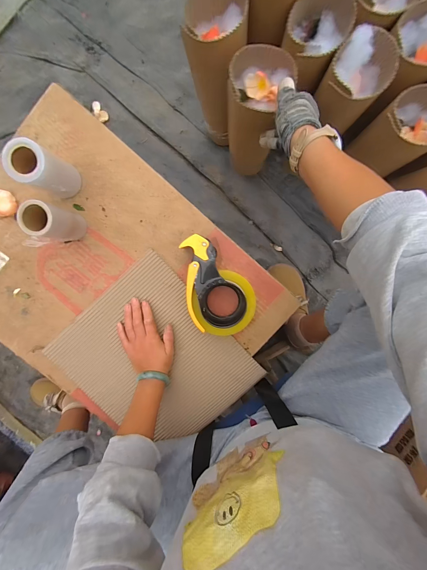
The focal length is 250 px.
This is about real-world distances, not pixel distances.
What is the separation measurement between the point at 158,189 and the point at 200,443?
465 millimetres

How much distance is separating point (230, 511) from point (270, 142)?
460 mm

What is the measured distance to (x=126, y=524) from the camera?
0.248 meters

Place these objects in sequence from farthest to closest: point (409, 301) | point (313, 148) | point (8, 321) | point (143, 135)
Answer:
point (143, 135) → point (8, 321) → point (313, 148) → point (409, 301)

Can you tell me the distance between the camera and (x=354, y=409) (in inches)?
14.05

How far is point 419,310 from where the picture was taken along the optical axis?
7.25 inches

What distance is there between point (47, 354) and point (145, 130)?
0.583 meters

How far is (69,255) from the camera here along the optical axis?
45.8 cm

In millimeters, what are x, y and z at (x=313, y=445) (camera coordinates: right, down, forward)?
(97, 156, 238)

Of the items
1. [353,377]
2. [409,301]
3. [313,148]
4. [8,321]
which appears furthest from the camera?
[8,321]

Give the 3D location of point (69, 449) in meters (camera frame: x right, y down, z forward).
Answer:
(-0.259, 0.296, 0.442)

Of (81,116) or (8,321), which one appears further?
(8,321)

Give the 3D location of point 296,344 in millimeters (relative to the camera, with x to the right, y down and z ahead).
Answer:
(211, 151, 622)

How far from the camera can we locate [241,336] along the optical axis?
1.561ft

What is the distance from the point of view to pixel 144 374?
439 mm

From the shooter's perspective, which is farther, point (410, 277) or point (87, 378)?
point (87, 378)

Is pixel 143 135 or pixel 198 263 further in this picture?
pixel 143 135

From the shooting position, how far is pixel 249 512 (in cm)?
18.8

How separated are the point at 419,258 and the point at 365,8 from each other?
15.62 inches

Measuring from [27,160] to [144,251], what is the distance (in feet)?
0.681

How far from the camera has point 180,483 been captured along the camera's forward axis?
392 mm

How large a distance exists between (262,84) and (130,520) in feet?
1.932

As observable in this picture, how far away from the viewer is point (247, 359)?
0.478 m
